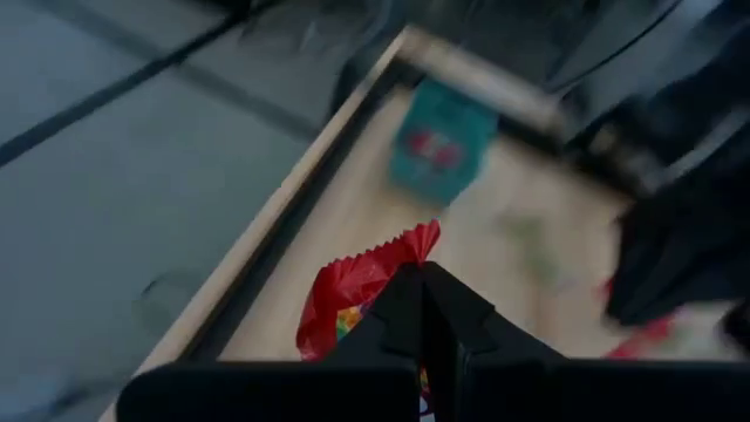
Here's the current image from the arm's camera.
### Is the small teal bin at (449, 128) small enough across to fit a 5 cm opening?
No

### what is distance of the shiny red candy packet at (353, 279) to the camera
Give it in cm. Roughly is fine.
11 cm

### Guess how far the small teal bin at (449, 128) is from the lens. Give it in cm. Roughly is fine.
46 cm

